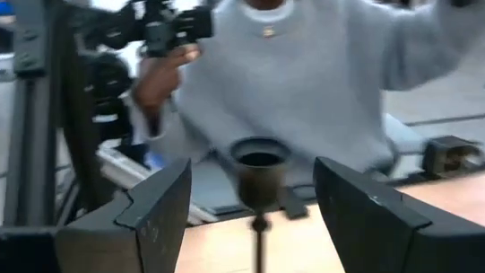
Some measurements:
The picture puts the grey sweater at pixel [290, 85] at a depth of 0.470 m.
Measured sideways from the fingers, the position of the grey sweater is 0.098 m right.
